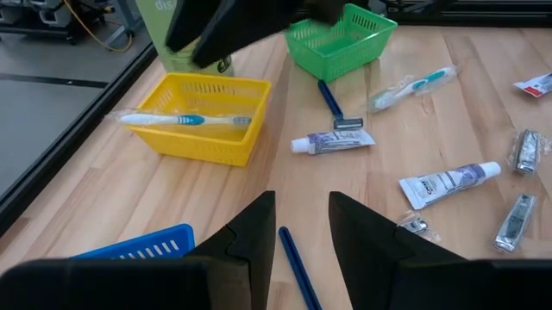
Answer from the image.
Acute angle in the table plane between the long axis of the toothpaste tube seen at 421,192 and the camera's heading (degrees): 77
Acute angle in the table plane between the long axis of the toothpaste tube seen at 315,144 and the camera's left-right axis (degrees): 13
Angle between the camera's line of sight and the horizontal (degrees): 49
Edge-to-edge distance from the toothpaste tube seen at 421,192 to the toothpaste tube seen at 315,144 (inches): 2.3
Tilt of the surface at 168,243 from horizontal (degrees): 78
